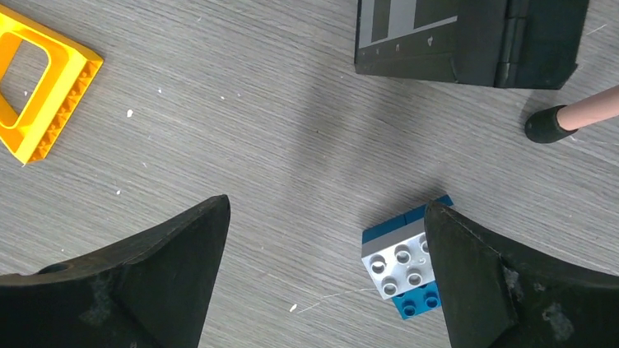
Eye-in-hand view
<question>What's the depth of the yellow block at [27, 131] in this frame? Answer in centimeters. Answer in a sentence.</question>
<answer>That's 24.6cm.</answer>
<question>Relative to my gripper, is the yellow block on the left or the right? Tell me briefly.</question>
<answer>left</answer>
